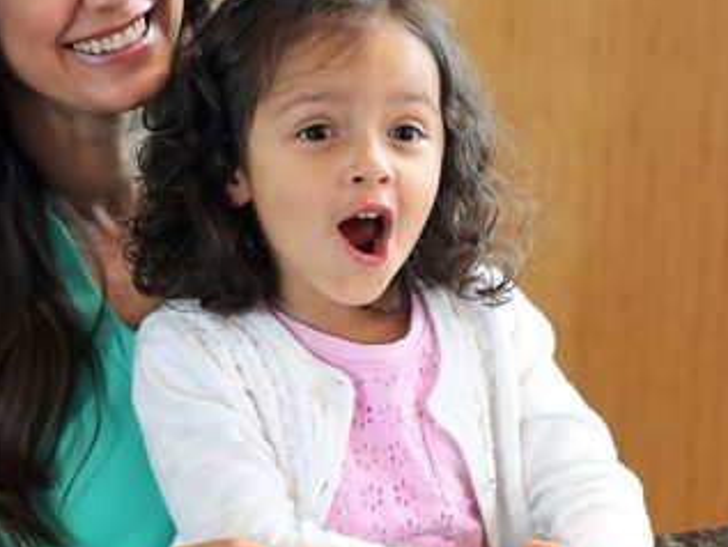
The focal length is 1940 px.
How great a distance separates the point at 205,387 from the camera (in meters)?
1.30

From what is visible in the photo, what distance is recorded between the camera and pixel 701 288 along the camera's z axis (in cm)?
268

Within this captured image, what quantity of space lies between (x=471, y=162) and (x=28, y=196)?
35 centimetres

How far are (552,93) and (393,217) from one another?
1.61 metres

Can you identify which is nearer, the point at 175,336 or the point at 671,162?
the point at 175,336

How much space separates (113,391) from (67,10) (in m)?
0.29

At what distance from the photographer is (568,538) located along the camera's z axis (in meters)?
1.28

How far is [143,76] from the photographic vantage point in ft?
4.78

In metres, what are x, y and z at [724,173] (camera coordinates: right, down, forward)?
(0.48, -0.13, 2.61)

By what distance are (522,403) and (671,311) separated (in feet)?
4.53

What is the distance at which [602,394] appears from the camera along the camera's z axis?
2859 mm

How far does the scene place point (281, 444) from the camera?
1.29 metres

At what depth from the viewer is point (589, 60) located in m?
2.80

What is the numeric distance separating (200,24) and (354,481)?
1.40 ft

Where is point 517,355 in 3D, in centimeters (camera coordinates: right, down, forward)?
(11, 6, 139)

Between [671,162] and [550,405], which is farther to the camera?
[671,162]

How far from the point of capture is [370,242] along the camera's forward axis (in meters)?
1.30

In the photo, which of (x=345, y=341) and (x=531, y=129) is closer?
(x=345, y=341)

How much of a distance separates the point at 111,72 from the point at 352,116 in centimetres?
23

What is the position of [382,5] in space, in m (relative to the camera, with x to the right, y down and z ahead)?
(0.01, -0.19, 1.35)

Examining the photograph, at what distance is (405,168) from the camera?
1.30m
